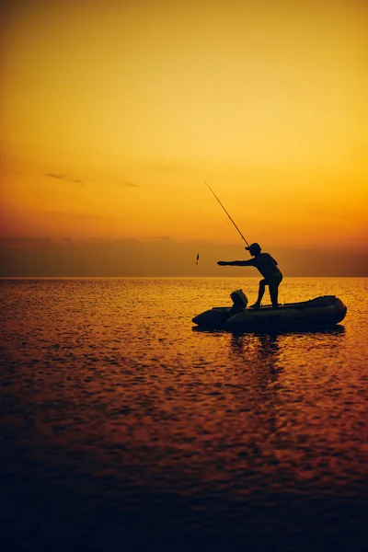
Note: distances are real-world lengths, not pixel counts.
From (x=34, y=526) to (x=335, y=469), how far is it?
4857 millimetres

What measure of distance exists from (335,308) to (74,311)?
106 feet

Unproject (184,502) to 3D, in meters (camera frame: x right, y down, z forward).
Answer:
(0.01, 3.17, 7.90)

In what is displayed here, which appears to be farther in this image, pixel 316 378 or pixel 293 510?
pixel 316 378

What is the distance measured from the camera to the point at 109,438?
37.1ft

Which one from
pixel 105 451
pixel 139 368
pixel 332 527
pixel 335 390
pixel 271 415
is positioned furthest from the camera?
pixel 139 368

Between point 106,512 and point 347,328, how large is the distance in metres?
32.8

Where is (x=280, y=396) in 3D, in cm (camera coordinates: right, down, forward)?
(268, 335, 1574)

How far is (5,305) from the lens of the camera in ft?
220

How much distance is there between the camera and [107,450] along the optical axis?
34.2 ft

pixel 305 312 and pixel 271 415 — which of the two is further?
pixel 305 312

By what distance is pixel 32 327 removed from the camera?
38406mm

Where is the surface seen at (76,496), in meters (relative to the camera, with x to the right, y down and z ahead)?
(-1.55, 3.19, 8.16)

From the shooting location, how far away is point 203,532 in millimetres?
7039

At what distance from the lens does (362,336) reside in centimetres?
3375

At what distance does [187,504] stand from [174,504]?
18 cm

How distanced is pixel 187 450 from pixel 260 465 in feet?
4.98

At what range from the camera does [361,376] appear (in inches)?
764

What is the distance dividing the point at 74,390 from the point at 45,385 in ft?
4.36

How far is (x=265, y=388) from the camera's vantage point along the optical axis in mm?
16875

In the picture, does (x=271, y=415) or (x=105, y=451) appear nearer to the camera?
(x=105, y=451)

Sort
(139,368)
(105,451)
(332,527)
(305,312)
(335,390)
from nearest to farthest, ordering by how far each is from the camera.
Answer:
(332,527) < (105,451) < (335,390) < (139,368) < (305,312)

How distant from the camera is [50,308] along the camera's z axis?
6172 centimetres
